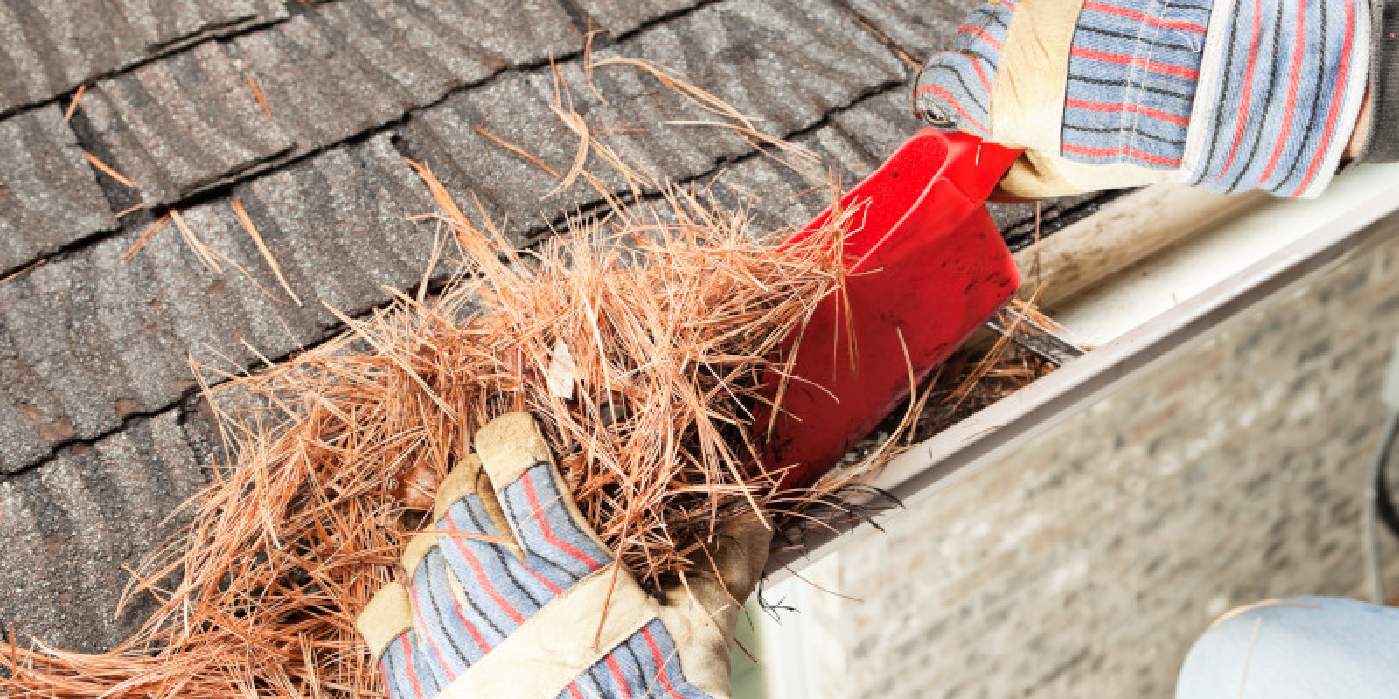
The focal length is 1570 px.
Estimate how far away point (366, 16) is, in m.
0.987
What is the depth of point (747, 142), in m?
0.947
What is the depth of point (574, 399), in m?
0.755
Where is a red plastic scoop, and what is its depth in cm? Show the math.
Location: (894, 297)
Endpoints: (786, 486), (981, 144)
Span in pixels = √((981 - 786)² + (486 - 144)²) = 394 px
Actual span ≈ 21.0 cm
Distance = focal length × actual span / span in pixels = 1570 × 21.0 / 394 = 83.7 cm
